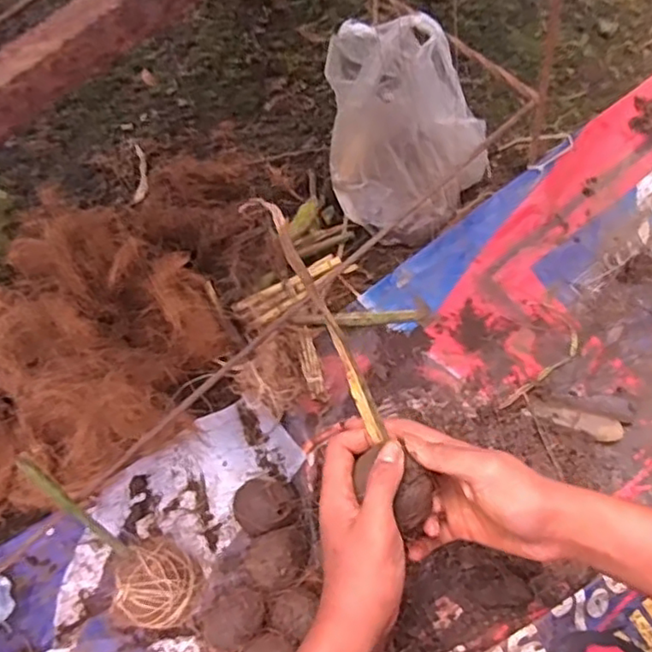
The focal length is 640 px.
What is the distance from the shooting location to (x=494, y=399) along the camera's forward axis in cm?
74.6

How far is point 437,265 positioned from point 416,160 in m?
0.13

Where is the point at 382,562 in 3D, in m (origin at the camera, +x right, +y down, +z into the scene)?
(0.037, 0.154, 0.390)

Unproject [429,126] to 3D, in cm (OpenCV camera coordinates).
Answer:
(11.8, -20.6, 73.1)

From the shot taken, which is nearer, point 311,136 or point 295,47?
point 311,136

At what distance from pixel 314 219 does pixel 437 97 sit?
0.782 ft

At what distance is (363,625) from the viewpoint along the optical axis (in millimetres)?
382

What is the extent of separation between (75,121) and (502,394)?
0.73m

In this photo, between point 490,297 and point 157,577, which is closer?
point 157,577

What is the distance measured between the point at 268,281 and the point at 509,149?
38.4 centimetres

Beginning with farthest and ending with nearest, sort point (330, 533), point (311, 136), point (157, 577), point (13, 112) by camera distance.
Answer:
point (311, 136)
point (157, 577)
point (330, 533)
point (13, 112)

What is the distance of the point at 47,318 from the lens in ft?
2.56

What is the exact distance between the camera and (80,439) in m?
0.72

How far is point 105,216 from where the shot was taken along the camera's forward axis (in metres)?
0.92

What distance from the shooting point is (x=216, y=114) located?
1012mm

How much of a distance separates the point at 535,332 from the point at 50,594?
0.64 meters

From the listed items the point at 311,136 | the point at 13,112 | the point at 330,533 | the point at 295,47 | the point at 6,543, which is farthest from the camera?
the point at 295,47

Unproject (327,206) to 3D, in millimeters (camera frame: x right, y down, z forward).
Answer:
(10, -147, 897)

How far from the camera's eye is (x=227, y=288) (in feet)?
2.69

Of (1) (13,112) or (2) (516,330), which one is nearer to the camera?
(1) (13,112)

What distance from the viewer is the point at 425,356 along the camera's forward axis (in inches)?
30.81

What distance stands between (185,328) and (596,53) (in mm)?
729

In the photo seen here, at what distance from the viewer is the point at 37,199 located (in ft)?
3.11
